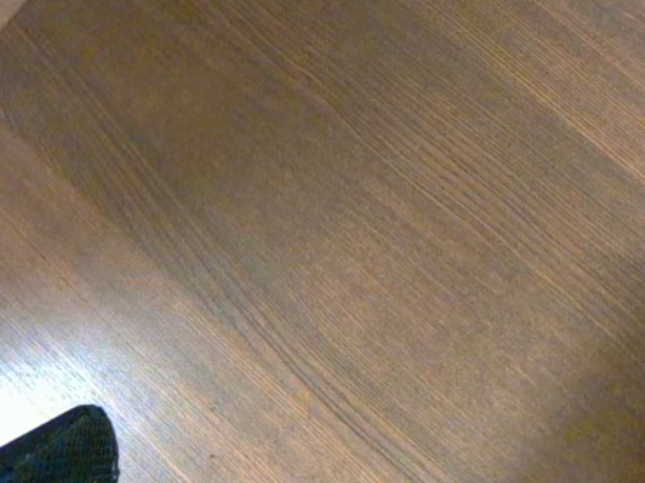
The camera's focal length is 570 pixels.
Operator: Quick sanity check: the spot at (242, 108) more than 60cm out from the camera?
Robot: No
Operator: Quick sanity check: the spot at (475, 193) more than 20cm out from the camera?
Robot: Yes
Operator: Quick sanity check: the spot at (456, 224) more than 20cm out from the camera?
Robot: Yes
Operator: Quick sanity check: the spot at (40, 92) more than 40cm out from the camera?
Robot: Yes
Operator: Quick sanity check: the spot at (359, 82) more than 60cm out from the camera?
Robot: No
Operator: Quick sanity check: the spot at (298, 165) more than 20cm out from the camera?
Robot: Yes
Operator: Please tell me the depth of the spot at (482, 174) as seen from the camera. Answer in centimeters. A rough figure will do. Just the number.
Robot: 40
